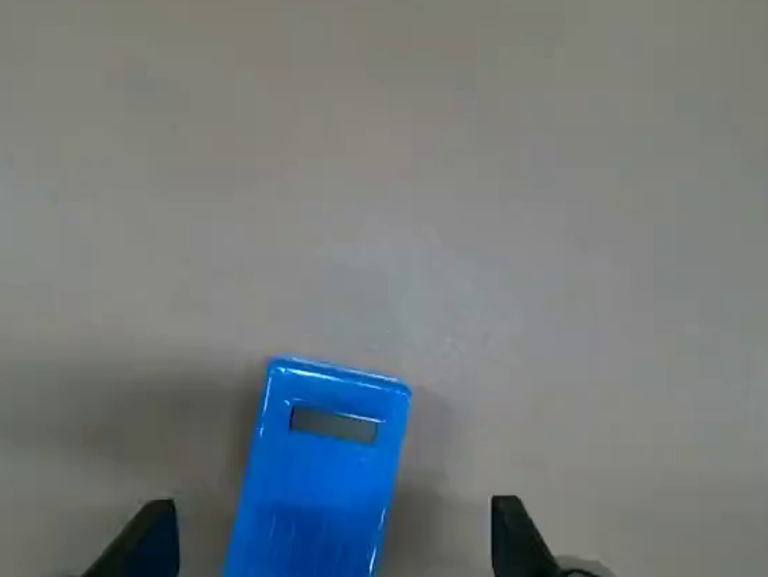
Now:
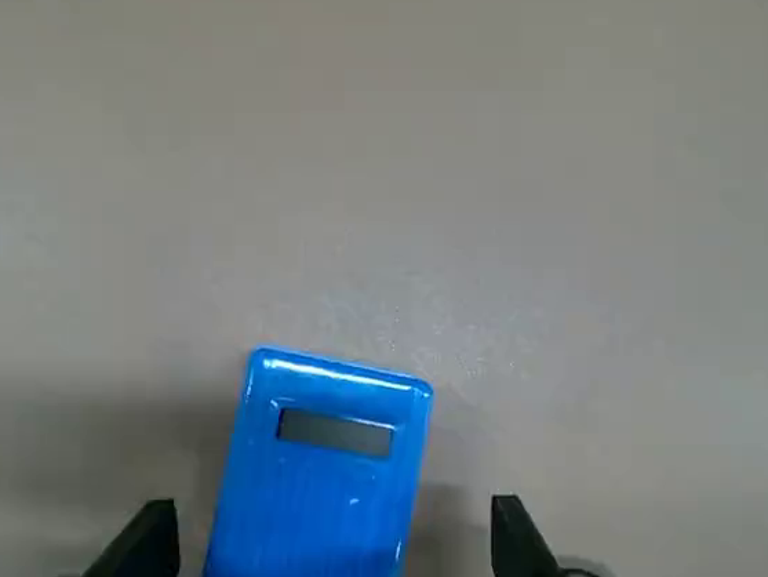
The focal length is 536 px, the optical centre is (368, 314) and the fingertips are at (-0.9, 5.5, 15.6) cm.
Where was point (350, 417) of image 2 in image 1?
[346, 413]
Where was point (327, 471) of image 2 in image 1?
[328, 455]
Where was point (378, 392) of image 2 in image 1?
[368, 393]
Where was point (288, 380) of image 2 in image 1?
[299, 383]
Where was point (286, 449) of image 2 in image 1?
[296, 438]
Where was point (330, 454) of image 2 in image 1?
[329, 441]
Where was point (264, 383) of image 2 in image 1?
[279, 386]
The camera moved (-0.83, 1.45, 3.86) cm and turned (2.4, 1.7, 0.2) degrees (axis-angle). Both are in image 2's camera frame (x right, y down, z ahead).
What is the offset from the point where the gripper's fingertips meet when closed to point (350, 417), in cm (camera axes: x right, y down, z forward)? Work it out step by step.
In image 1: (346, 413)
Lens distortion: small
With the camera's turn undone = (346, 413) rotated by (-2.4, -1.7, -0.2) degrees = (330, 437)
Parallax in x = 330 − 350 = -20 px
Pixels from centre = 330 − 368 = -38 px
Depth = (focal length × move right − pixels from centre × move ahead) ÷ parallax = (536 × (-0.83) − (-38) × 3.86) ÷ (-20) = (-444.88 − (-146.68)) ÷ (-20) = -298.2 ÷ (-20) = 14.9 cm
Right of the camera = (x − centre x) × depth ÷ focal length = (350 − 368) × 14.9 ÷ 536 = -0.5 cm
Down from the camera = (y − centre y) × depth ÷ focal length = (417 − 314) × 14.9 ÷ 536 = 2.9 cm
Offset = (right, down, depth) − fingertips = (-0.5, 2.9, 14.9) − (-0.9, 5.5, 15.6) = (0.4, -2.6, -0.7) cm
Between the fingers? no
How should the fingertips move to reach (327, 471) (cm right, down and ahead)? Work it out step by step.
In image 1: (328, 455)
Lens distortion: small, but the shift is too small to rely on once the turn is undone
Depth by eye ≈ 14.1 cm
Right of the camera = (x − centre x) × depth ÷ focal length = (327 − 368) × 14.1 ÷ 536 = -1.1 cm
Down from the camera = (y − centre y) × depth ÷ focal length = (471 − 314) × 14.1 ÷ 536 = 4.1 cm
Offset = (right, down, depth) − fingertips = (-1.1, 4.1, 14.1) − (-0.9, 5.5, 15.6) = (-0.2, -1.4, -1.5) cm
Between the fingers? maybe
